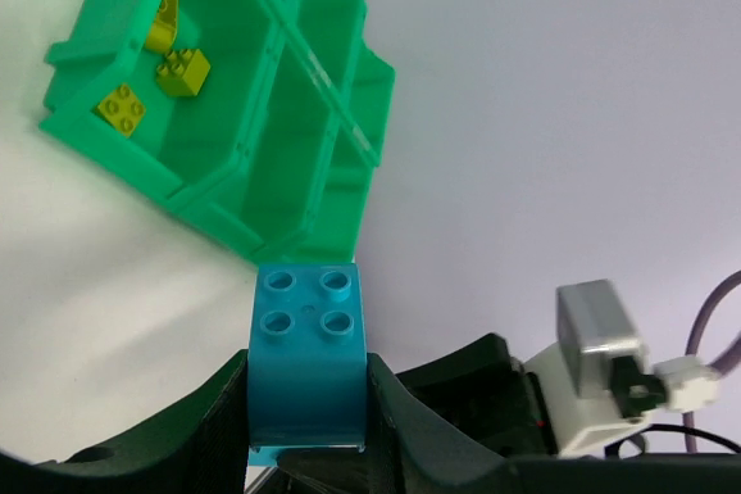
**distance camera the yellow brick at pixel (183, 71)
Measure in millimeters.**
390 millimeters

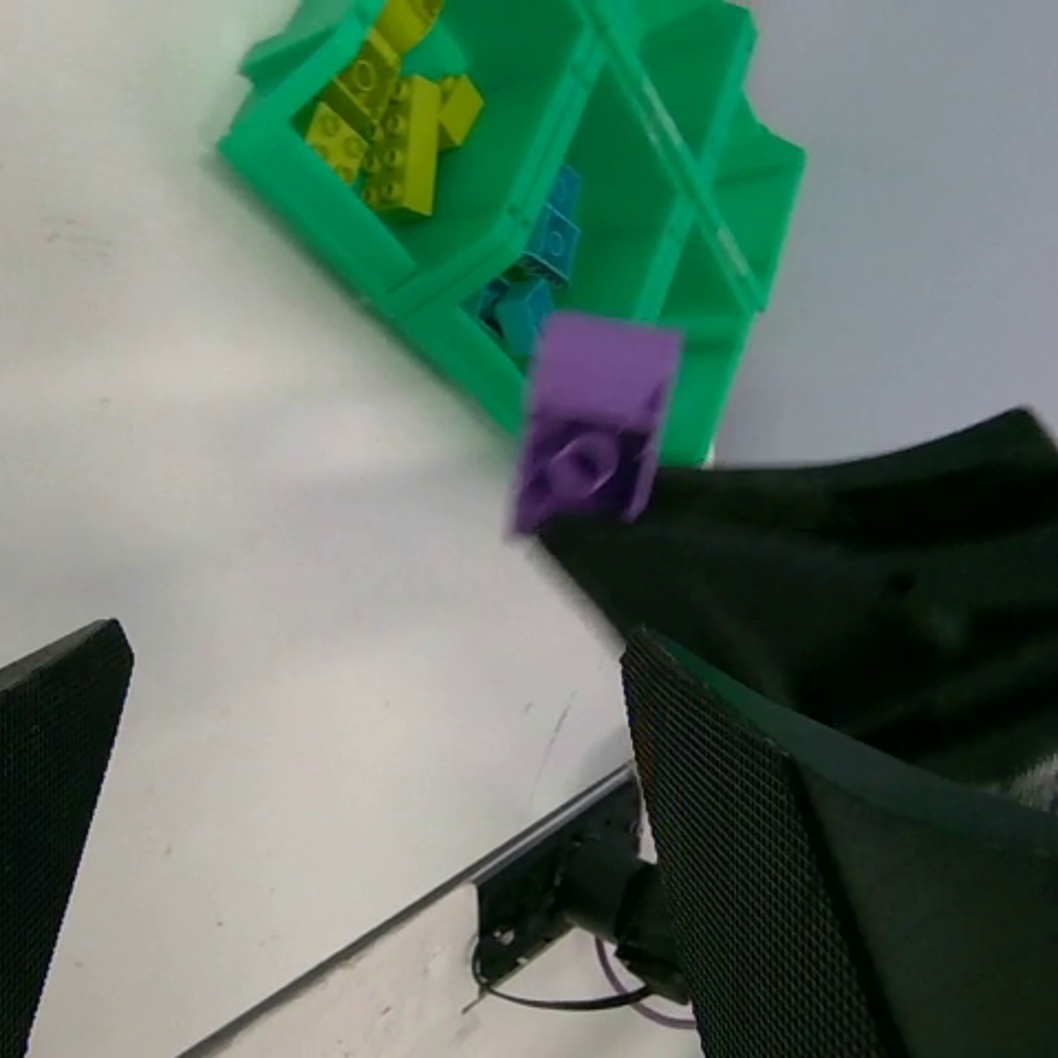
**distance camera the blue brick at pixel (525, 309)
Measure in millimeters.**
464 millimeters

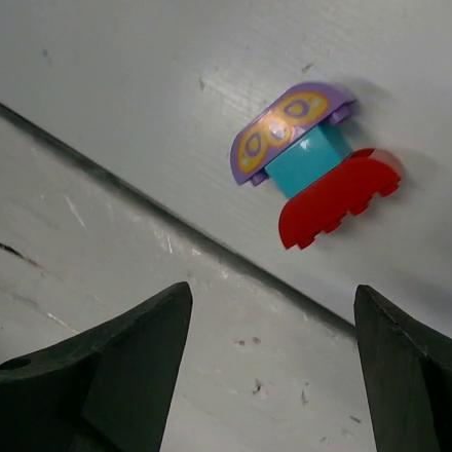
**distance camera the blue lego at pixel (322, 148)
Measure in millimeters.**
175 millimeters

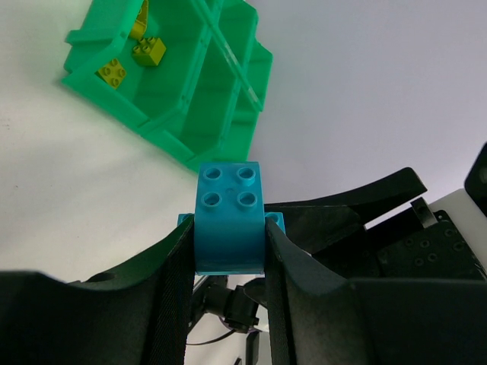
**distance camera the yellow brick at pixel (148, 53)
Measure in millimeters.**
381 millimeters

